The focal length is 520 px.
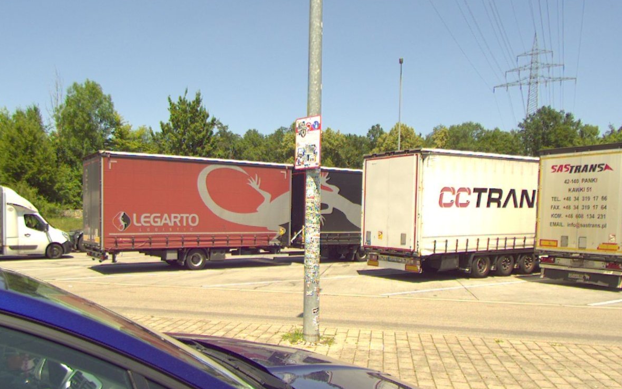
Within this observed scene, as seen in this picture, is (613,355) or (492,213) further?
(492,213)

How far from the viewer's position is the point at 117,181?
16.9 metres

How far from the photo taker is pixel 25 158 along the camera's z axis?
3416 centimetres

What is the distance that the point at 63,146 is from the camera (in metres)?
38.9

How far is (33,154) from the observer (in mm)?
34749

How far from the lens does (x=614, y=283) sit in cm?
1640

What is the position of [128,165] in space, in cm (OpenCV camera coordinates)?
(-627, -97, 1718)

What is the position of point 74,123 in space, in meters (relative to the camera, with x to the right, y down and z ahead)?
(-18.42, -5.39, 38.75)

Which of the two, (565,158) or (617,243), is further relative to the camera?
(565,158)

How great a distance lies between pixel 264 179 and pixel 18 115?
31775 mm

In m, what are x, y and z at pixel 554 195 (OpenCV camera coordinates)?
(7.36, 0.07, 17.01)

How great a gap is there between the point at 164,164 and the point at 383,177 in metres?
7.56

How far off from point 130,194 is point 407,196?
916cm

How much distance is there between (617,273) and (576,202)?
482 cm

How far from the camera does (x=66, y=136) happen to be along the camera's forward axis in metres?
39.2

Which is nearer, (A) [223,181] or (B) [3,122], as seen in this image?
(A) [223,181]

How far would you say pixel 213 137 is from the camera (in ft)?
151

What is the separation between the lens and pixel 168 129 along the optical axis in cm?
4305

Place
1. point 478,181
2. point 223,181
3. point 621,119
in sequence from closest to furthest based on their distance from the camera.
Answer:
point 478,181 → point 223,181 → point 621,119

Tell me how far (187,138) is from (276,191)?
2491cm

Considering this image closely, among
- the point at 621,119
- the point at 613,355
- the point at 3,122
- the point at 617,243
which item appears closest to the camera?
the point at 613,355

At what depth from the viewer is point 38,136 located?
38000 mm

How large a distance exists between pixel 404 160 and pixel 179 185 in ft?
25.7
